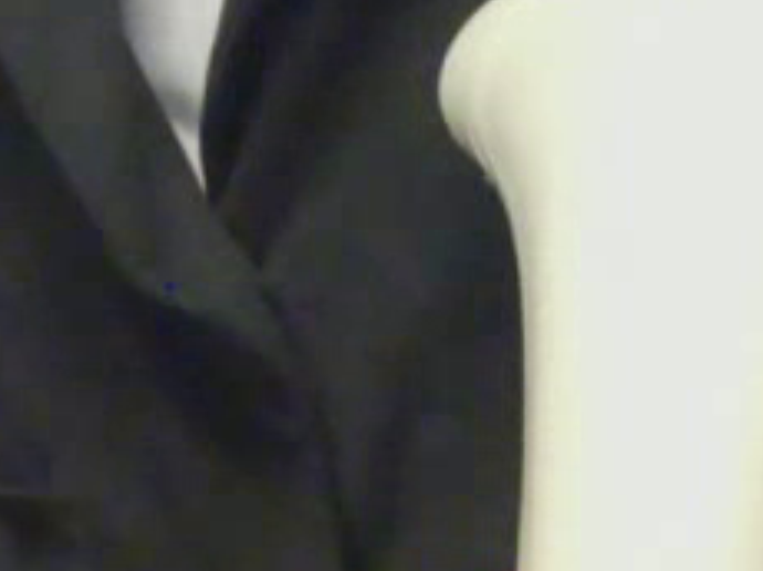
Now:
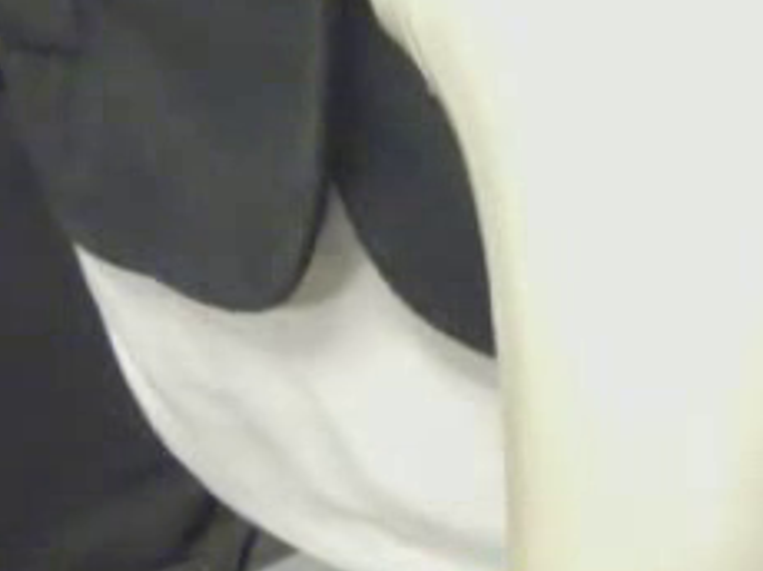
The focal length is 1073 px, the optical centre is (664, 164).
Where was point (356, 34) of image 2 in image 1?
out of view
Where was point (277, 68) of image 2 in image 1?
out of view
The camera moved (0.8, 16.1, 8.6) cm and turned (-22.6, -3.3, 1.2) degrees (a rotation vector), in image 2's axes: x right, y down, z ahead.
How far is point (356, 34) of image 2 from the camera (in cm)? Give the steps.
Match in image 1: out of view, so can't triangulate
Estimated depth ~ 25.7 cm
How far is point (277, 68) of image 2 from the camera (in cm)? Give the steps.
Match in image 1: out of view, so can't triangulate
Estimated depth ~ 26.2 cm
